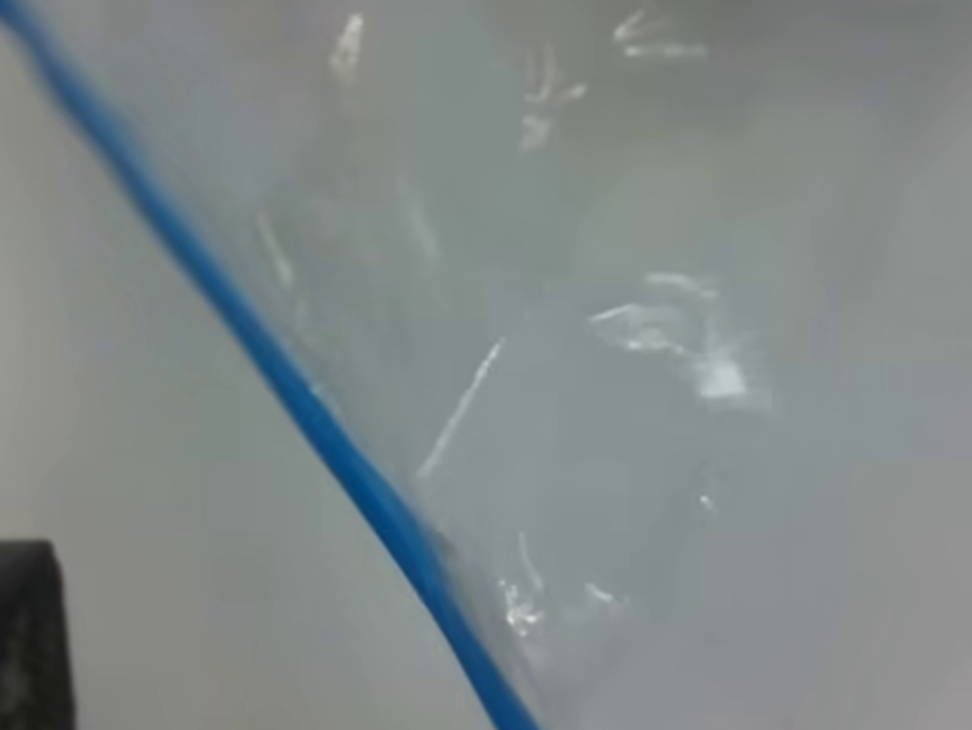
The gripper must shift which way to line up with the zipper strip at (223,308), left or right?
left

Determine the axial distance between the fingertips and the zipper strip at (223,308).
approximately 23.7 cm

